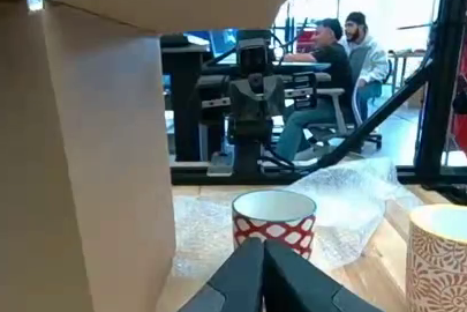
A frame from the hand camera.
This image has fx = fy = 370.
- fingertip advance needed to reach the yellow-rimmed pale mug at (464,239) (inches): 7.2
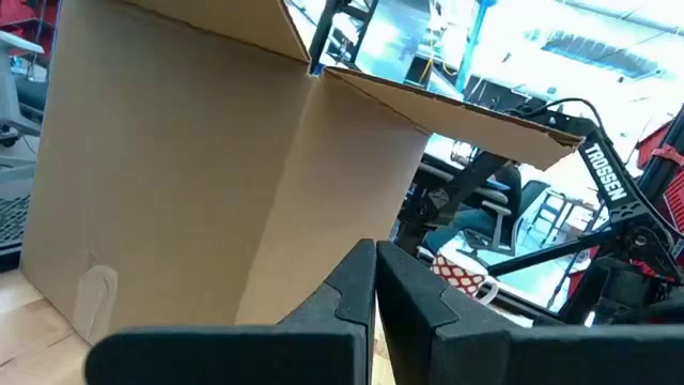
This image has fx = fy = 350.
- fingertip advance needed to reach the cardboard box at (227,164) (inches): 5.0
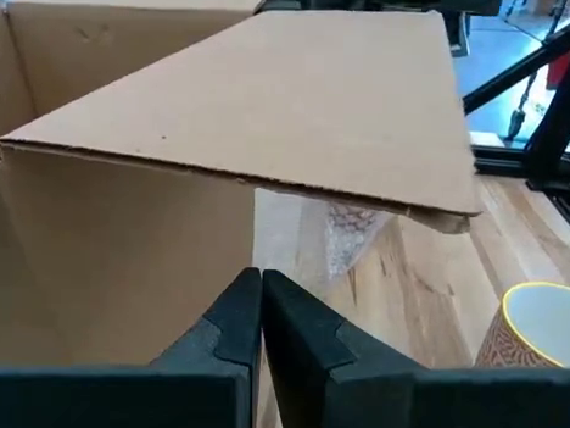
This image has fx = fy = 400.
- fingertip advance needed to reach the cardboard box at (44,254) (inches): 1.3
